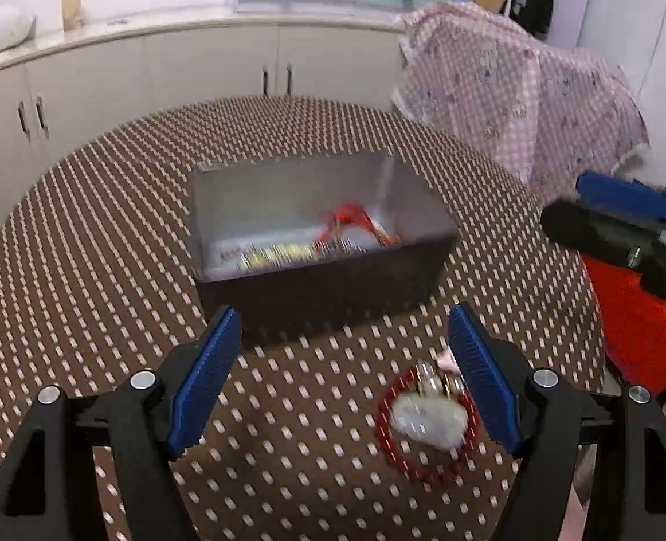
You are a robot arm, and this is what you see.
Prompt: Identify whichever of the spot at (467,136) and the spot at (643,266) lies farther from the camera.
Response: The spot at (467,136) is the more distant one.

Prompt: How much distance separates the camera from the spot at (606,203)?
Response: The camera is 14.5 centimetres from the spot at (606,203).

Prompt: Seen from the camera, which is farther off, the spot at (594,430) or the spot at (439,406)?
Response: The spot at (439,406) sits farther back.

